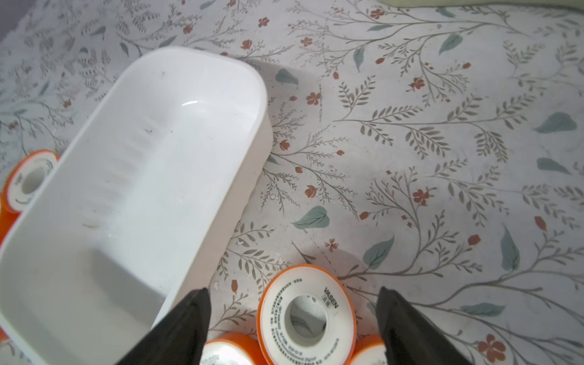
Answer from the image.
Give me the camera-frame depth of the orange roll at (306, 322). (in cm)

Looks like 18.9 cm.

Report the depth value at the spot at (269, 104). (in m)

Close to 0.258 m.

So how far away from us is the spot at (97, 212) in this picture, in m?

The spot at (97, 212) sits about 0.234 m away.

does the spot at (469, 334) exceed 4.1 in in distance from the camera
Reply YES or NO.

YES

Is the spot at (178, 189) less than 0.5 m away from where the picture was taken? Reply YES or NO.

YES

